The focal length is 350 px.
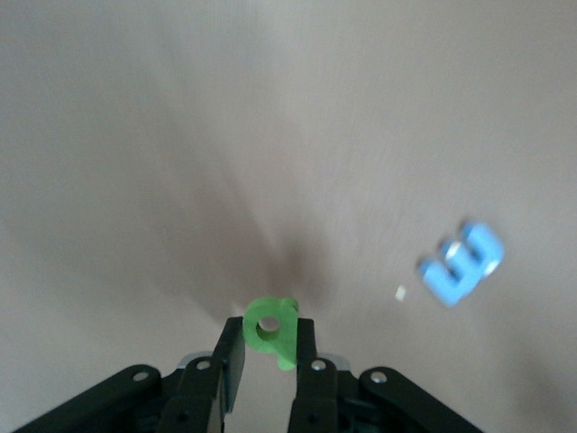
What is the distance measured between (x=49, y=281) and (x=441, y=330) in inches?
7.81

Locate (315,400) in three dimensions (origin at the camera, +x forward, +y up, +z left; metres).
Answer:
(0.093, -0.048, -0.007)

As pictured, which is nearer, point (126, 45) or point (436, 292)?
point (126, 45)

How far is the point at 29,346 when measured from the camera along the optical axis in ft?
0.57

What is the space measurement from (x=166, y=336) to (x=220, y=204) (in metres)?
0.07

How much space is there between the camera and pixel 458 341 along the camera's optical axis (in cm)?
18.5

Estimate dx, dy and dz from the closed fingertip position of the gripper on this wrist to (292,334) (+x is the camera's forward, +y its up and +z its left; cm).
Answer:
(-1.6, 1.4, -1.1)

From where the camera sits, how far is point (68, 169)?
15.7cm

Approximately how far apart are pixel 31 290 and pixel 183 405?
4.93 inches

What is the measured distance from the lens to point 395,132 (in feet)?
0.53

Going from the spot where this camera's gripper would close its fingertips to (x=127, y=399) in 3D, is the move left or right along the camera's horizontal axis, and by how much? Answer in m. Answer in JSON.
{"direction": "left", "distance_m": 0.037}

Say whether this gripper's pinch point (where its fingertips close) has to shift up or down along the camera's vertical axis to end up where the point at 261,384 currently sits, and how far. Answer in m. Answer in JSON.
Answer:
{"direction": "down", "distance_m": 0.024}

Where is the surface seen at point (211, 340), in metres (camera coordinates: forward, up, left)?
(0.177, -0.061, 0.041)

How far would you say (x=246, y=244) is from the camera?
16.9cm

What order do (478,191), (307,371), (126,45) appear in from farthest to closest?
1. (478,191)
2. (126,45)
3. (307,371)

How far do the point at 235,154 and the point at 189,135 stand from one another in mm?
22

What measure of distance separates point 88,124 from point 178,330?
0.11 metres

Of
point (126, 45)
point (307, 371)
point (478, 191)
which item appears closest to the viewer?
point (307, 371)

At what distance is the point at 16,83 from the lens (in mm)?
149

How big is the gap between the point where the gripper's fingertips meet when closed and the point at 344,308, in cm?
4.3

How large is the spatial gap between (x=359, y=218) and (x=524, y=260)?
0.293ft

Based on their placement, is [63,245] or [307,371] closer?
[307,371]

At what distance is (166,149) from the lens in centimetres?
15.8

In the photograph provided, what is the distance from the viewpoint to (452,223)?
171 mm

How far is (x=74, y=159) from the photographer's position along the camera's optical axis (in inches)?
6.16

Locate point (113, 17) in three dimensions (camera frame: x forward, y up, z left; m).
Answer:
(0.146, 0.085, 0.075)

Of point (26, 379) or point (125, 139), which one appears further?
point (26, 379)
